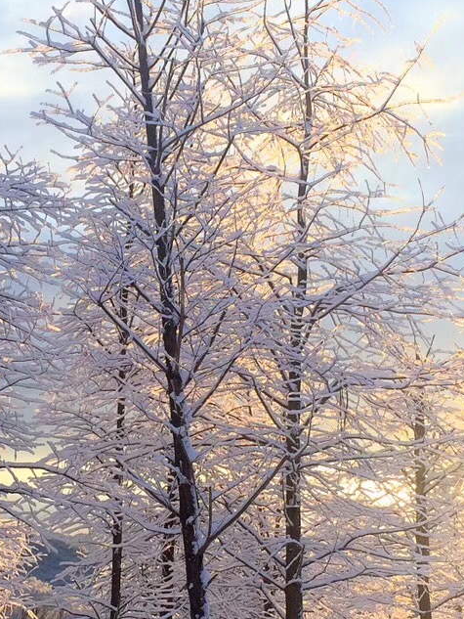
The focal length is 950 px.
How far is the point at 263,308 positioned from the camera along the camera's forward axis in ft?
27.1

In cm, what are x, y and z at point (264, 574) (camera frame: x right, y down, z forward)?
(38, 298, 1050)

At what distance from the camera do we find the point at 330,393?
361 inches

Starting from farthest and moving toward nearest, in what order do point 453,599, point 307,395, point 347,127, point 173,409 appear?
point 453,599 → point 347,127 → point 307,395 → point 173,409

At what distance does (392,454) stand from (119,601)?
519 cm

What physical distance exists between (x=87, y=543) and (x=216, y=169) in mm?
7850

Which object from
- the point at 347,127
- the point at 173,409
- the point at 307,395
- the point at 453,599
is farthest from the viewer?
the point at 453,599

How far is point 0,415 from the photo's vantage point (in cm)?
1010

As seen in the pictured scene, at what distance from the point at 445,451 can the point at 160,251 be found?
861 cm

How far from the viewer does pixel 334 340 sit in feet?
36.6

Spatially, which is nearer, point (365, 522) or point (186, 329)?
point (186, 329)

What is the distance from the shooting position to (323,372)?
966cm

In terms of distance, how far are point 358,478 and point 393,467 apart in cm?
42

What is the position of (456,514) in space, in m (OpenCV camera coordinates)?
(2.90, 2.66, 12.39)

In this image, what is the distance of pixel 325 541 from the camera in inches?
437

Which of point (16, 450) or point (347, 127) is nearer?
point (16, 450)

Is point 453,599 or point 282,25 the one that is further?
point 453,599

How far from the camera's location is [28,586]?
13.4 m

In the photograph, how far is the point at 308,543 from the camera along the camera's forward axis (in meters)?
11.0

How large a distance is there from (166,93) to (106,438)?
3785 mm

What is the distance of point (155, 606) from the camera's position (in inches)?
533

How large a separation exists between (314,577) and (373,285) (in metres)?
3.53

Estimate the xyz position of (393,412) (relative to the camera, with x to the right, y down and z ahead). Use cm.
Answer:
(179, 116, 1080)
